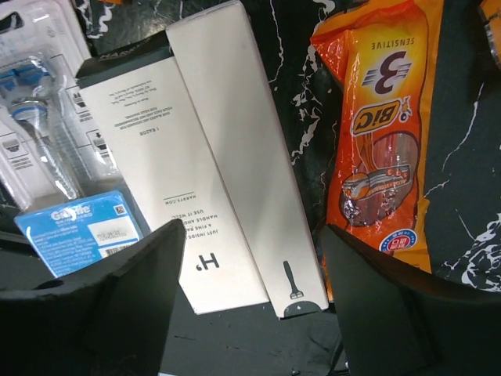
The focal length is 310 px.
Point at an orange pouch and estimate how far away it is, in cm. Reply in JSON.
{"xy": [378, 47], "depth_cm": 14.5}
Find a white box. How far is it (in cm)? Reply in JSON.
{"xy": [213, 43], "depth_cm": 12.3}
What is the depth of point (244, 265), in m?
0.20
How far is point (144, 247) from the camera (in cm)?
10.9
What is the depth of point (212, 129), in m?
0.14
